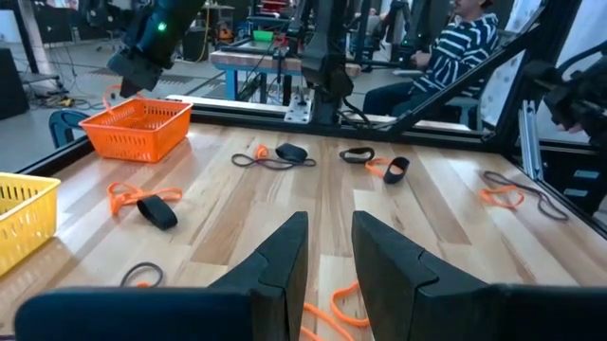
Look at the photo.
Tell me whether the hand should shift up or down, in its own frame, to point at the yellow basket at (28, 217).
down
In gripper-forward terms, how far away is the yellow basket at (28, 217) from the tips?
14.2 centimetres
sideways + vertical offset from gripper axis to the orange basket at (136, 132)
25.4 centimetres left, then 3.9 centimetres down
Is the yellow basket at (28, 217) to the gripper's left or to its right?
left
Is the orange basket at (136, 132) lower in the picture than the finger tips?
no
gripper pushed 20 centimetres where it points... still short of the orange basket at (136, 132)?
yes
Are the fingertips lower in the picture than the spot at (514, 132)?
yes
